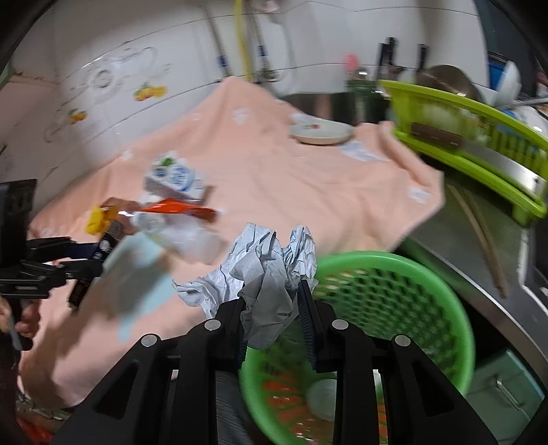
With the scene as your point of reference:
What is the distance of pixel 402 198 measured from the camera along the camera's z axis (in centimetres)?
27.2

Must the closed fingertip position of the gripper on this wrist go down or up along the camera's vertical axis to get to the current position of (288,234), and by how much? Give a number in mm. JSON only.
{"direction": "up", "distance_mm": 35}

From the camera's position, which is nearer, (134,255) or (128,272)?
(128,272)

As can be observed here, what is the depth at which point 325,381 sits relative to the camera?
323mm

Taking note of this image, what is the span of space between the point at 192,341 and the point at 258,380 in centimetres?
15.9

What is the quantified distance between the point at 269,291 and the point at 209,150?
1.765 feet

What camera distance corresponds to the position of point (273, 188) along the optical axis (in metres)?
0.358

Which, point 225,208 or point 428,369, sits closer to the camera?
point 428,369

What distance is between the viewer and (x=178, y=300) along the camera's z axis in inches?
8.88

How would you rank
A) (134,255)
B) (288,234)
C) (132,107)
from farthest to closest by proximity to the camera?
(132,107), (134,255), (288,234)

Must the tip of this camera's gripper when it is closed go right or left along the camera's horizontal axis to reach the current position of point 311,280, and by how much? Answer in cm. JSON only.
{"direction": "right", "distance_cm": 2.5}

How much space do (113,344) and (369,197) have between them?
0.413 m

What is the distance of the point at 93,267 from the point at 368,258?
326 mm

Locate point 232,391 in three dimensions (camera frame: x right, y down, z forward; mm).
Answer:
(-67, 259, 268)

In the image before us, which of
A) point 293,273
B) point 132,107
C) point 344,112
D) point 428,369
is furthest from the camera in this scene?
point 344,112

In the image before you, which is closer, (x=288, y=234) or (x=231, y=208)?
(x=288, y=234)

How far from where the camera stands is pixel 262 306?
11.2cm

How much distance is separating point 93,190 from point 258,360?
63.9cm

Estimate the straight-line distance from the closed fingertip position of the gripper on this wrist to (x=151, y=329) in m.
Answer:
0.179

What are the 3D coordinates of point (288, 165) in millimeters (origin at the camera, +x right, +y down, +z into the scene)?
(31, -138, 414)

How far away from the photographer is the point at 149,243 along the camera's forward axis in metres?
0.322

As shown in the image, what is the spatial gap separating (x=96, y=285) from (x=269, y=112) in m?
0.598

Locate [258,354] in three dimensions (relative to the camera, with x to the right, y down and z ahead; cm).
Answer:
(-1.6, 13.4, 20.4)

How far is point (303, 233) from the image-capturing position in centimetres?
14.6

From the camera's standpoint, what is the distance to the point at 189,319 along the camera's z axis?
213 millimetres

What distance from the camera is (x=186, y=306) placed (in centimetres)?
21.8

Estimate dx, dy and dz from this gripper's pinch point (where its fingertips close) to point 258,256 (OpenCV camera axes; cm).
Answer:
(-1.0, -2.2, 0.4)
